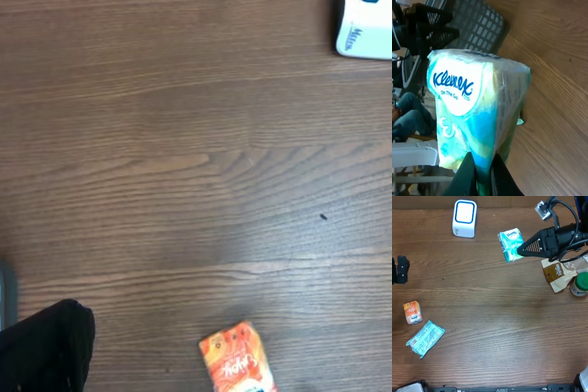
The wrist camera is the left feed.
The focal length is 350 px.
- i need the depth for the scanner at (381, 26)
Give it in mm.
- 353 mm
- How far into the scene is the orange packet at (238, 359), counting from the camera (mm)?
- 317 mm
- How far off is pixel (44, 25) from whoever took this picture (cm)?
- 47.2 cm
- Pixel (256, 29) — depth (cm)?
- 43.2 cm
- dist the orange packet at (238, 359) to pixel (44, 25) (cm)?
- 45.0 cm
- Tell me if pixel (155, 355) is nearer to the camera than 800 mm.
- yes
